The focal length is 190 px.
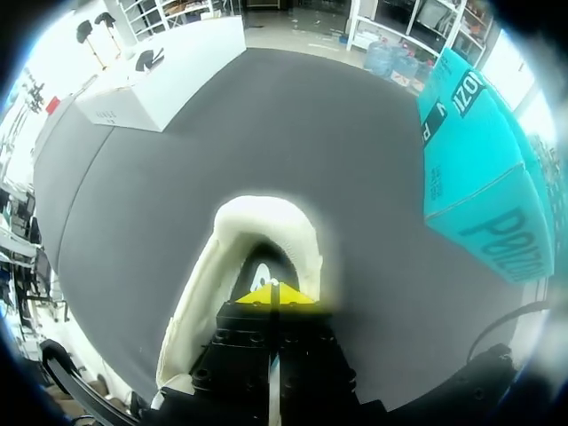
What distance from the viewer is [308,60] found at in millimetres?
279

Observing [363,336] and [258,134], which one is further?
[258,134]

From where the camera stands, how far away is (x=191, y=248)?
7.21 inches

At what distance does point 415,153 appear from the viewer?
0.211 metres

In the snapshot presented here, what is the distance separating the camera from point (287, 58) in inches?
11.14

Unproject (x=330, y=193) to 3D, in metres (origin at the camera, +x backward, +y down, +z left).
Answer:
(-0.196, -0.023, -0.056)

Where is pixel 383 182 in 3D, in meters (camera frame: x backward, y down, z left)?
(-0.199, -0.040, -0.127)

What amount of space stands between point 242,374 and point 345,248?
0.510 ft

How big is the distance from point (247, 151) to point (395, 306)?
0.248 meters

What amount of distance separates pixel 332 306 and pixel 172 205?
0.208 metres

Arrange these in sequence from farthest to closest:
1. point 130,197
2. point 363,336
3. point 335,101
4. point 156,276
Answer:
point 335,101
point 130,197
point 156,276
point 363,336

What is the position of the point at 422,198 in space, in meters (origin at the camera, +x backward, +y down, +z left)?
(-0.191, -0.022, -0.187)

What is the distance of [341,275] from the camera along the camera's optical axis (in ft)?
0.563

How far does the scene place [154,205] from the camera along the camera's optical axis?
0.199 metres

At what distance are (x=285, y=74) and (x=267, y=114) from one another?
0.373 ft

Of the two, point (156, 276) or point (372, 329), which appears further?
point (156, 276)

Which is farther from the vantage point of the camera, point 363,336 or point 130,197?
point 130,197

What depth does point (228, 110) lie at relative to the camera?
0.776 ft

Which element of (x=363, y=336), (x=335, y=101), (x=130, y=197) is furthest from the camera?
(x=335, y=101)

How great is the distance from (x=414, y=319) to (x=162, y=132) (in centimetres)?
43.1

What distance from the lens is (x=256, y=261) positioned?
0.384 ft

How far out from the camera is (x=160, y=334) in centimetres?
15.4

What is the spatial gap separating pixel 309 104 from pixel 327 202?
154mm
